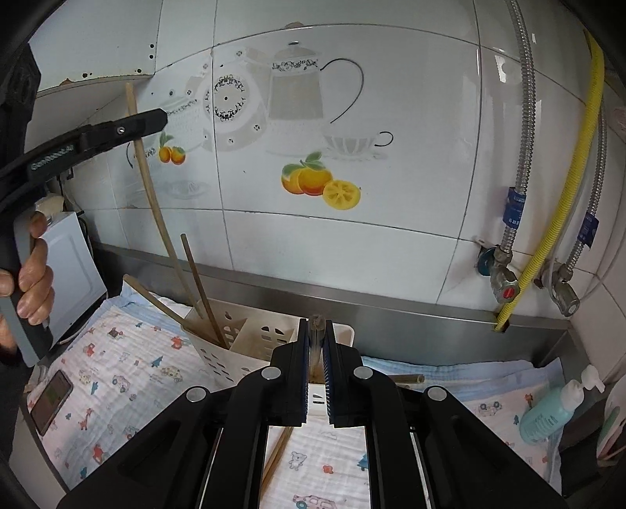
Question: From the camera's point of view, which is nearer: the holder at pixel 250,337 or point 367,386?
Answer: Point 367,386.

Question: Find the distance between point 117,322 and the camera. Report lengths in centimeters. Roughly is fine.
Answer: 41 cm.

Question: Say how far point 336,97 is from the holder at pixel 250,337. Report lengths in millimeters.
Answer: 306 mm.

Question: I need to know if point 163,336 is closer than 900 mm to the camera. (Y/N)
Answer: Y.

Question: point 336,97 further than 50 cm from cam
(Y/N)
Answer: N.

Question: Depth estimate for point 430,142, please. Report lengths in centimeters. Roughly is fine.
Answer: 22 cm.

